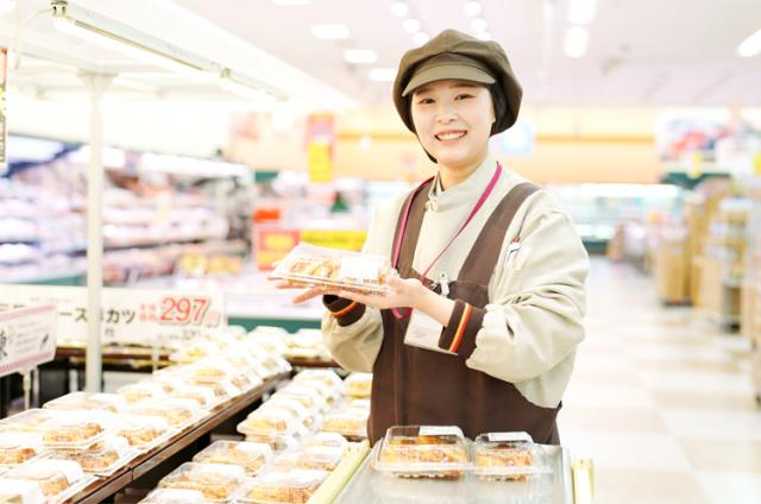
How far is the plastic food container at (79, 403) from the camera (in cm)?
345.9
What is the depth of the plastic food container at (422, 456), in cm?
195.8
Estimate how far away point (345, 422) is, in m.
3.712
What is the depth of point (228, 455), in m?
3.245
